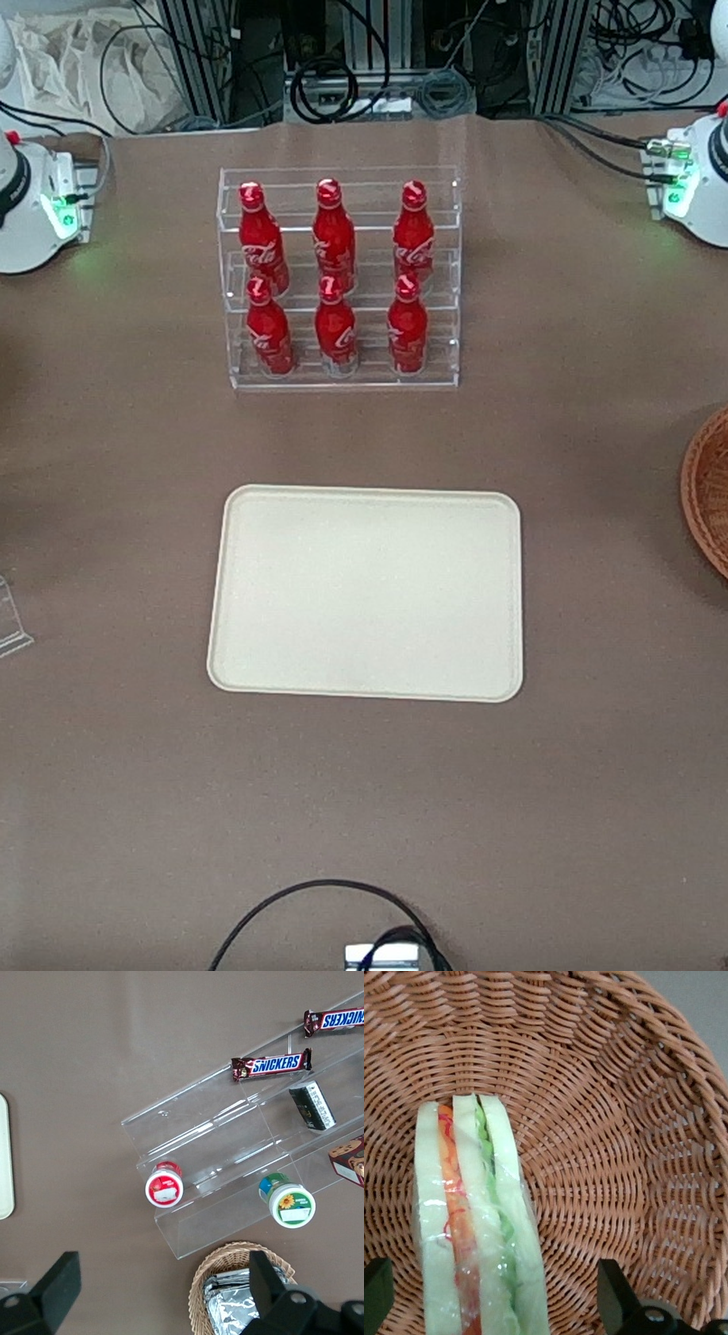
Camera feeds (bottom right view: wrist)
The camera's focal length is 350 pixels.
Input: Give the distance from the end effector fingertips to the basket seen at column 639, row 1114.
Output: 125 millimetres
